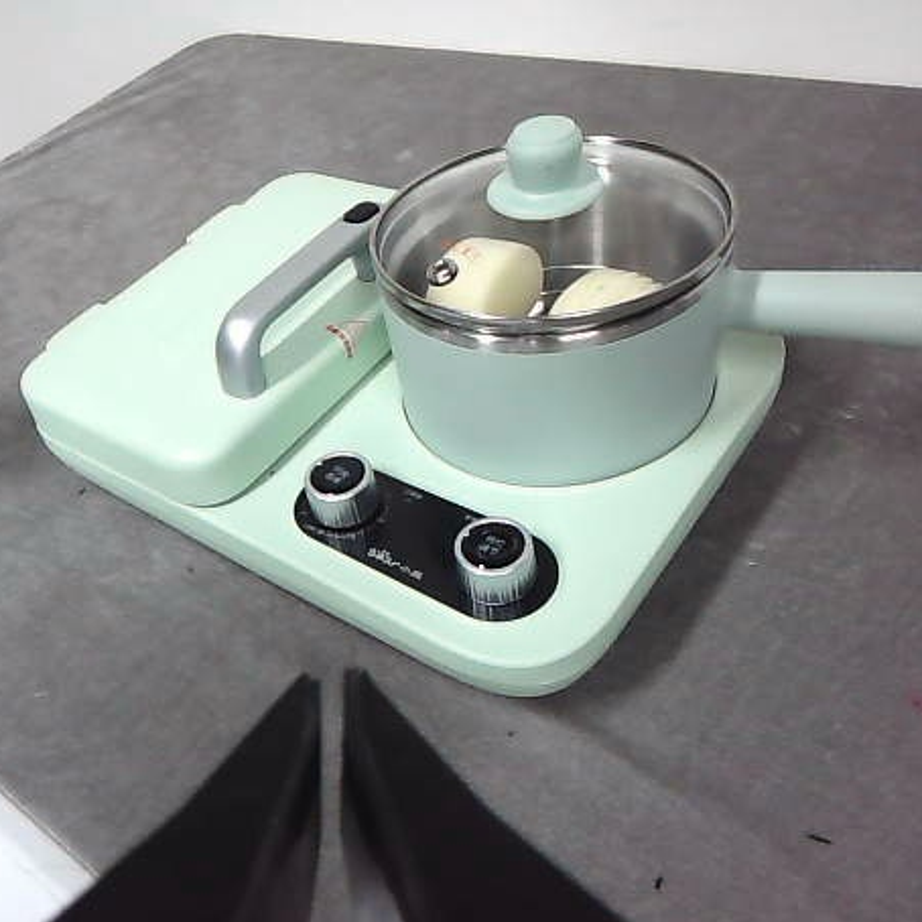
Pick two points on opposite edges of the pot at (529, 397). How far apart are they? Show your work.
Real span ≈ 17.0 cm
Edge pixels: (531, 484), (645, 143)
Apparent span = √((645 − 531)² + (484 − 143)²) = 360 px
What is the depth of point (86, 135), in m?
0.972
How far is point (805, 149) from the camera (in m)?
0.666
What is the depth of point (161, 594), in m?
0.497
